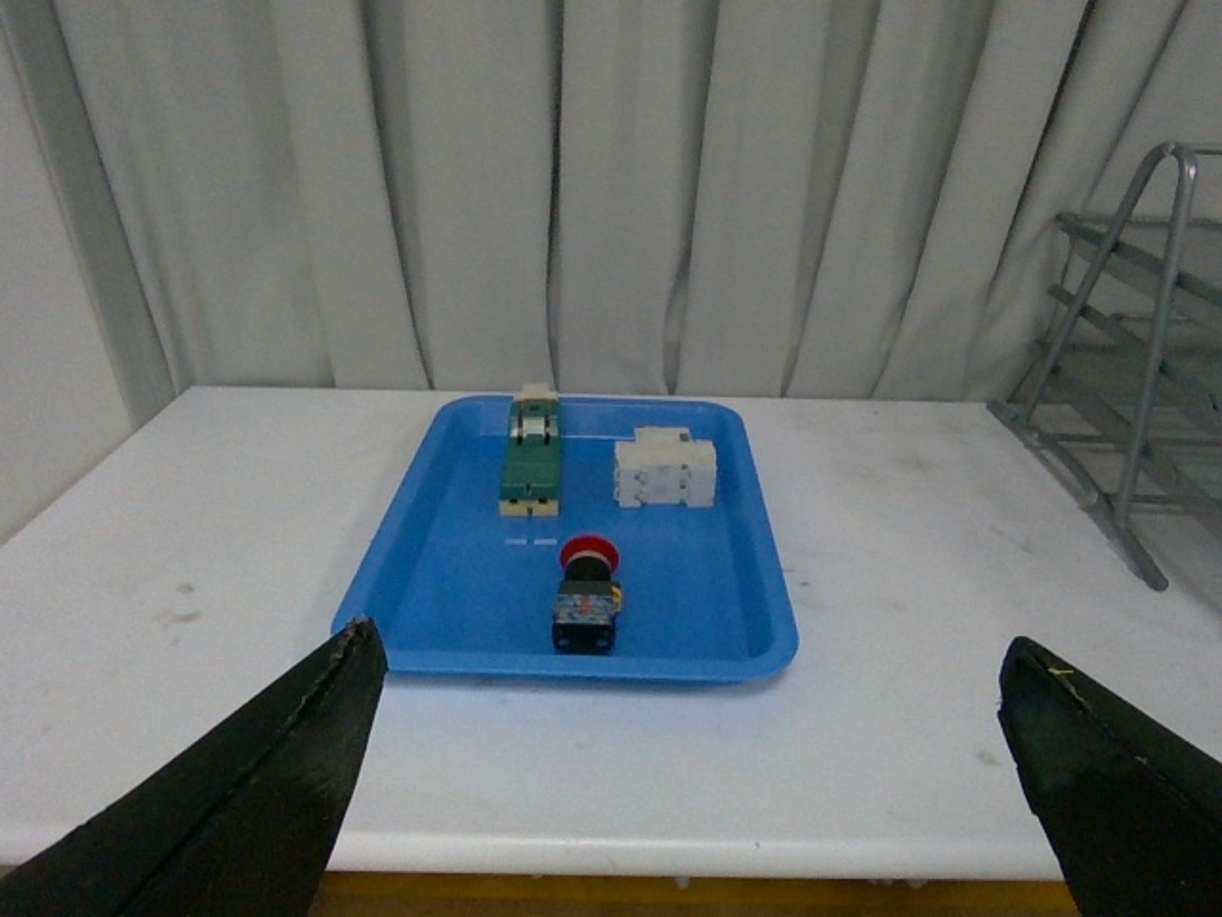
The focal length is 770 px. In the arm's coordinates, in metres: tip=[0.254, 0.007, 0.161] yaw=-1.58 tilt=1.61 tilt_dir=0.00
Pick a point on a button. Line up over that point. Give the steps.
Button: pixel (585, 593)
Where the gripper would land: below the image
Gap right in the image: about -0.020 m
Gap up in the image: about 0.289 m
Image right, in the arm's axes = (cos(yaw), sin(yaw)) = (cos(-1.58), sin(-1.58)) = (-0.009, -1.000)
Image up, in the arm's axes = (-sin(yaw), cos(yaw)) = (1.000, -0.009)
Move = gap right * image right + gap up * image up = -0.020 * (-0.009, -1.000) + 0.289 * (1.000, -0.009) = (0.289, 0.017) m
Target = tip + move = (0.254, 0.007) + (0.289, 0.017) = (0.543, 0.024) m
Distance to move = sqrt(0.289^2 + 0.017^2) = 0.289 m
Lined up to begin with (within 0.02 m)? 0.289 >= 0.02, so no
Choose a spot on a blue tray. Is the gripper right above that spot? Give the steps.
Blue tray: pixel (743, 553)
Where the gripper would land: below the image
Gap right in the image: about 0.087 m
Gap up in the image: about 0.357 m
Image right, in the arm's axes = (cos(yaw), sin(yaw)) = (cos(-1.58), sin(-1.58)) = (-0.009, -1.000)
Image up, in the arm's axes = (-sin(yaw), cos(yaw)) = (1.000, -0.009)
Move = gap right * image right + gap up * image up = 0.087 * (-0.009, -1.000) + 0.357 * (1.000, -0.009) = (0.356, -0.090) m
Target = tip + move = (0.254, 0.007) + (0.356, -0.090) = (0.610, -0.083) m
Distance to move = sqrt(0.356^2 + (-0.090)^2) = 0.367 m
Lined up (within 0.02 m)? 0.367 >= 0.02, so no
